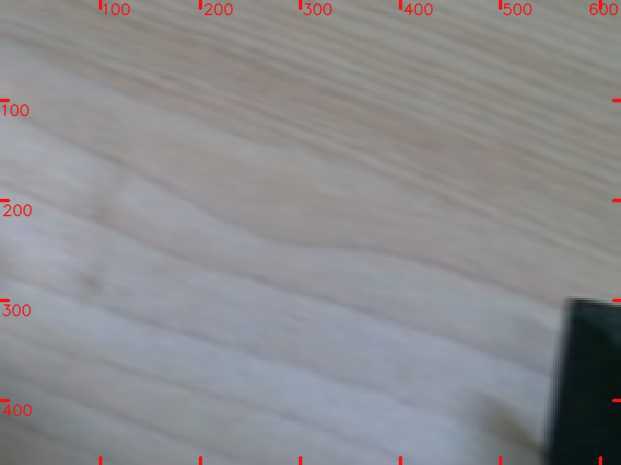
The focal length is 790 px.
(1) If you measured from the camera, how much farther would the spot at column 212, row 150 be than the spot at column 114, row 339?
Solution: Approximately 2.1 centimeters
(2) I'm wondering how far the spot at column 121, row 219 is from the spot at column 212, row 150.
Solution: Approximately 2.0 centimeters
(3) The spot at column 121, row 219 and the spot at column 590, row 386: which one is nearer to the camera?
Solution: The spot at column 590, row 386
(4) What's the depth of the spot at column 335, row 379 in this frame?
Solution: Approximately 11.0 centimeters
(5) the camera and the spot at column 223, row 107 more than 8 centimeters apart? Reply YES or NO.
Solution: YES
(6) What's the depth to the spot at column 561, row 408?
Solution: Approximately 9.1 centimeters
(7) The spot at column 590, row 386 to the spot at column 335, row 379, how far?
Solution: Approximately 3.5 centimeters
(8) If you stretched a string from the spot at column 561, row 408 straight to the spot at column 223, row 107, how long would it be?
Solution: Approximately 7.2 centimeters
